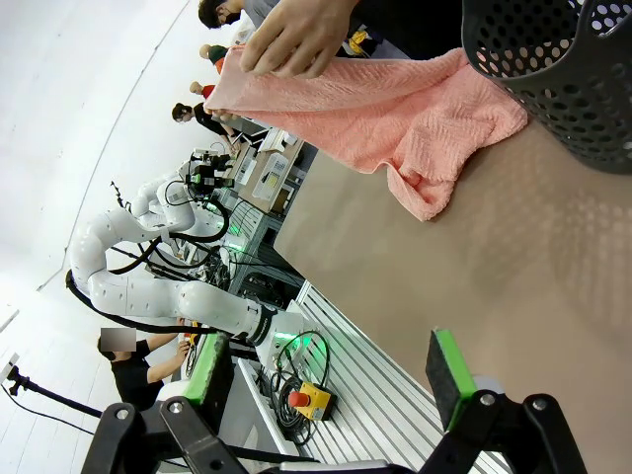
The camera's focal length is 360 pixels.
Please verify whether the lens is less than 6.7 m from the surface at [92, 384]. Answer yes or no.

Yes.

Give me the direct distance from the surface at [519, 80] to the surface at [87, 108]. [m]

That's roughly 4.44 m.

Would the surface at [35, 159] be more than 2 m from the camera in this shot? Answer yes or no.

Yes.

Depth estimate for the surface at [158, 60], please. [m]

The surface at [158, 60] sits about 3.49 m away.

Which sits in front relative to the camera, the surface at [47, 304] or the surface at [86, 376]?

That would be the surface at [86, 376].

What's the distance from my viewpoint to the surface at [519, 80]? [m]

Looks like 0.25 m.

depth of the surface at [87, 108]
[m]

3.35 m from the camera.

